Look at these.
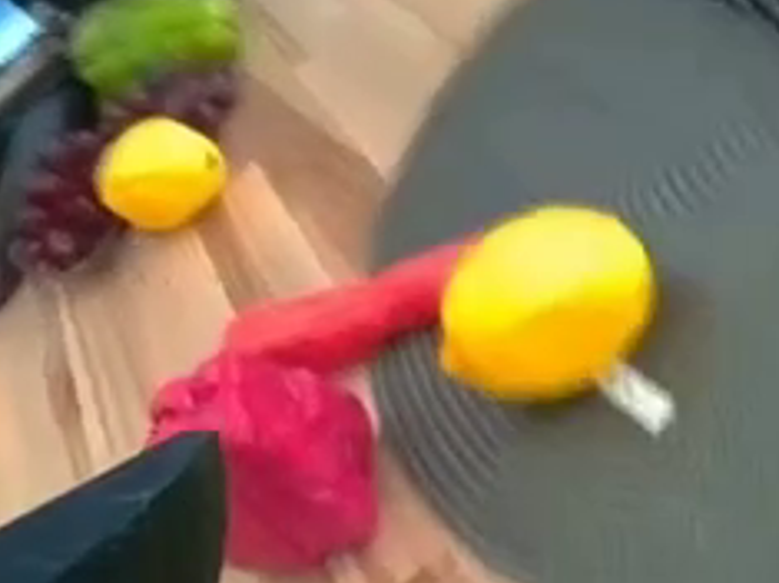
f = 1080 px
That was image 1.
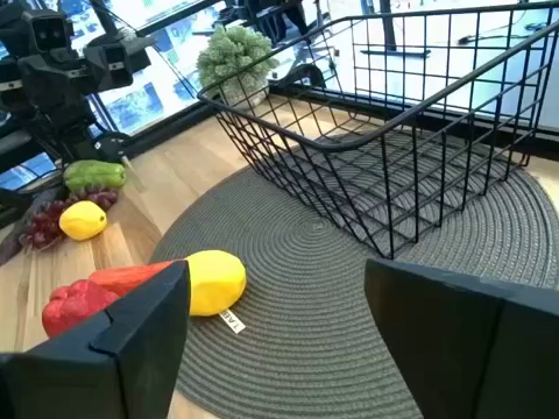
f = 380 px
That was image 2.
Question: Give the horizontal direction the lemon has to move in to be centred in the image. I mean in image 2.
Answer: right

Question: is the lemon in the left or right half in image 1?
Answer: right

